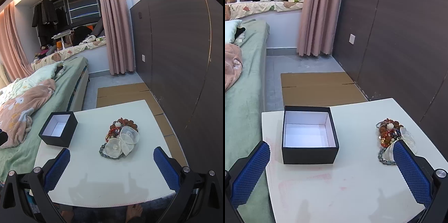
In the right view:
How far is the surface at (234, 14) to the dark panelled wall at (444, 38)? 73.4 inches
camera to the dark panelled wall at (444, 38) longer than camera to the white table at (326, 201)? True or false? true
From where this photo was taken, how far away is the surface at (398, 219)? 9.2 inches
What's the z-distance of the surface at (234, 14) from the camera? 45.0 inches
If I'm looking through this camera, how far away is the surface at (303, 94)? 47.9 inches
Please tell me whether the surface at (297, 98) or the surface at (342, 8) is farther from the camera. the surface at (342, 8)
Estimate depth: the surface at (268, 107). 40.5 inches
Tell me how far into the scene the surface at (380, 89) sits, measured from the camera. 45.2 inches
